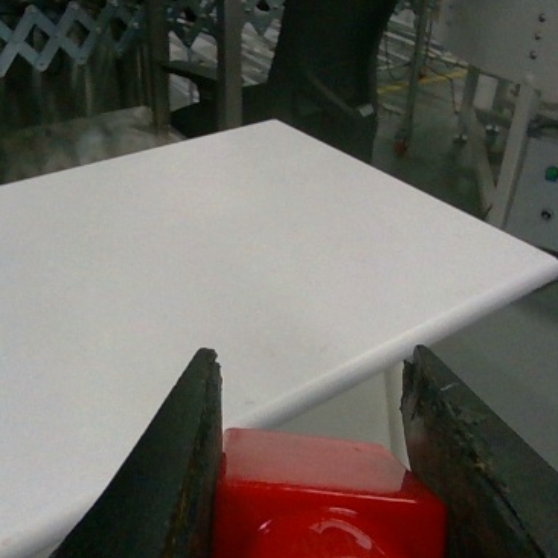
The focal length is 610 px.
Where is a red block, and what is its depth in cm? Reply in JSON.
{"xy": [322, 519], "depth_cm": 7.6}
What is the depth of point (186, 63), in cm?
152.8
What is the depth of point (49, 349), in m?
0.495
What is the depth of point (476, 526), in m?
0.076
